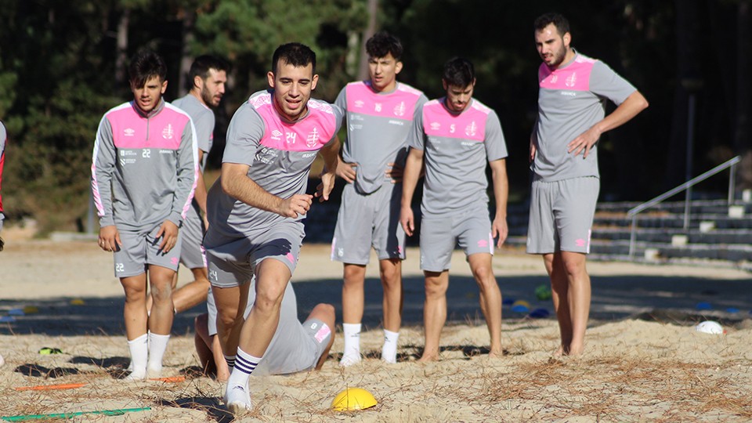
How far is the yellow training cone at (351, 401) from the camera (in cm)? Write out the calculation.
Opposite edges: (331, 402), (377, 402)
Physical size ≈ 24.0 cm
Size in the image = 377 - 331 = 46 px
Focal length ≈ 1910 px
Depth = focal length × physical size / size in the image = 1910 × 24.0 / 46 = 996.5 cm
